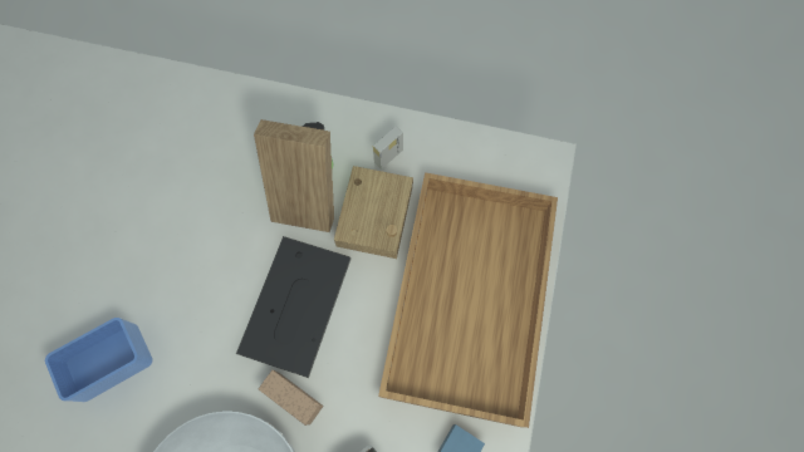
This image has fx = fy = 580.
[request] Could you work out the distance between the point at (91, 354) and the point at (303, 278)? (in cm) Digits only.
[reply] 29.2
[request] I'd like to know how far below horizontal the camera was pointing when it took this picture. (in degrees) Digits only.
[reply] 71
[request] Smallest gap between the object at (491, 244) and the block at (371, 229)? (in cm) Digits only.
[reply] 1.5
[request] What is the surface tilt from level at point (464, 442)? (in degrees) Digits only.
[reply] 0
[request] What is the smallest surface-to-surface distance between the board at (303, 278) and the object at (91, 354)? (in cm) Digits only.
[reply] 11.1
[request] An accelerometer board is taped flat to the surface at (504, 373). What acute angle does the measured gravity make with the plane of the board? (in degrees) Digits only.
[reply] 90
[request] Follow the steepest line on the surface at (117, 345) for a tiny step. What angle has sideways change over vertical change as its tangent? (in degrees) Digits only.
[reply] 90
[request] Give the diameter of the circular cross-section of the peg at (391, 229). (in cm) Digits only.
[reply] 1.4
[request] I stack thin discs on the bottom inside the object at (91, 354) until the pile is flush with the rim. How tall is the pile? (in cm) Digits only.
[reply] 4.3
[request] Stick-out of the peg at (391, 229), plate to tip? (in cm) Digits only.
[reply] 1.2
